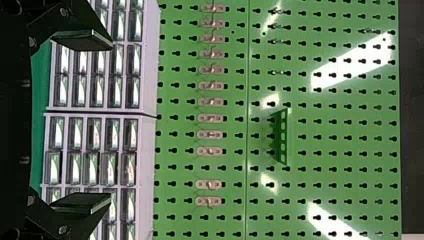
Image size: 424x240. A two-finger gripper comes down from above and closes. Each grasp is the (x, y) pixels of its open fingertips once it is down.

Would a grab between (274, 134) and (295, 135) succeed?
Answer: Yes

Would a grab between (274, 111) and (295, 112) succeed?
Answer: No

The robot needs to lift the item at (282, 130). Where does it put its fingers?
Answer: [[273, 136], [296, 139]]

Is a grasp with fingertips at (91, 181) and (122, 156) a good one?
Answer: No

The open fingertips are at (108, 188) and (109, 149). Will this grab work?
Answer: Yes

